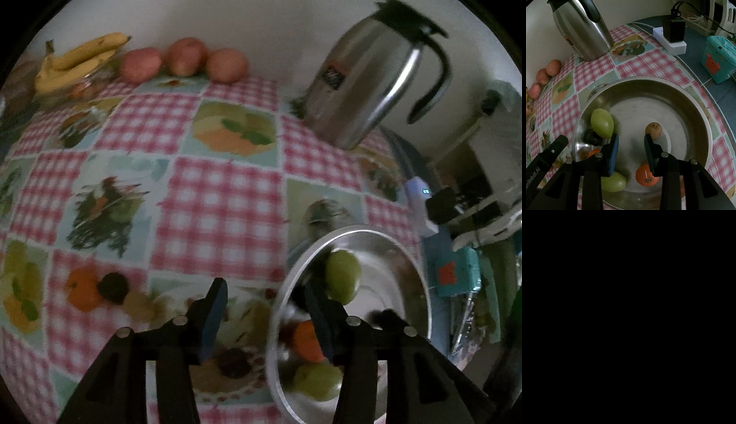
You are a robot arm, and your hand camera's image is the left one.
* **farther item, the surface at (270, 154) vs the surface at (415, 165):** the surface at (415, 165)
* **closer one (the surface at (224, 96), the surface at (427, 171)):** the surface at (224, 96)
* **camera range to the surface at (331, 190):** 24.0 cm
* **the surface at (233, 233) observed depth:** 18.5 cm
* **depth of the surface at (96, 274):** 13.0 cm
